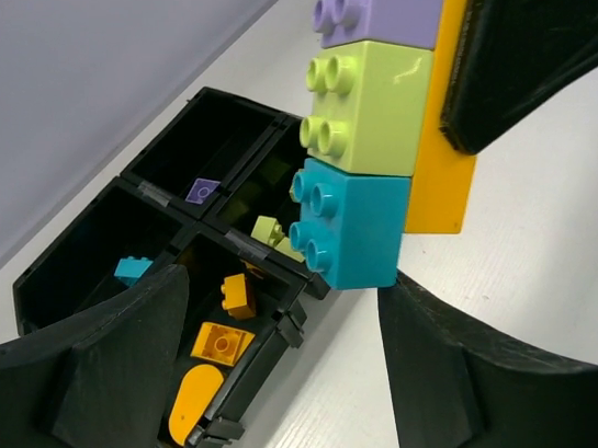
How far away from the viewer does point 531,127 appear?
0.456m

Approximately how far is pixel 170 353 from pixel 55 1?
1.644 ft

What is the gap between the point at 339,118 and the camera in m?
0.109

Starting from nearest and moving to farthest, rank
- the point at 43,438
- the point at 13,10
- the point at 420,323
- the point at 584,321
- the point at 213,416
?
the point at 43,438, the point at 420,323, the point at 213,416, the point at 584,321, the point at 13,10

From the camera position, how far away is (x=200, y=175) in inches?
20.28

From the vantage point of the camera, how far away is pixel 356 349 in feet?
1.220

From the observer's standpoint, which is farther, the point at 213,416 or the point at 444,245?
the point at 444,245

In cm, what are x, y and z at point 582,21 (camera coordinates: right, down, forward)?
(6.6, -4.7, 10.0)

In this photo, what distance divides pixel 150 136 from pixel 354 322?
1.226 ft

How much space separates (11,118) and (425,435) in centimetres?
55.7

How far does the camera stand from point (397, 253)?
0.373ft

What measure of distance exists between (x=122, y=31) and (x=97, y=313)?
55.2 cm

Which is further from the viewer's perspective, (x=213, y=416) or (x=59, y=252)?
(x=59, y=252)

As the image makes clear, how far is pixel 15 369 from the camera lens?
60mm

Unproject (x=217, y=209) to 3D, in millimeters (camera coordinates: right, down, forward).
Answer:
(-73, -13, 384)

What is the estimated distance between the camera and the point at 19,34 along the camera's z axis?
0.456m

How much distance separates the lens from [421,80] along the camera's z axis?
0.335 feet

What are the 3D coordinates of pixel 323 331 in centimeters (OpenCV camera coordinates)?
(2.2, 9.7, 38.6)

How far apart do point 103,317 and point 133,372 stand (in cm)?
1.6

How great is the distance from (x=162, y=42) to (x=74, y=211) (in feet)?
0.871

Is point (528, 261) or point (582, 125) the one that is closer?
point (528, 261)

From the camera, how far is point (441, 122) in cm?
10.7

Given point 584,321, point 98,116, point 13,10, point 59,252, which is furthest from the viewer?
point 98,116
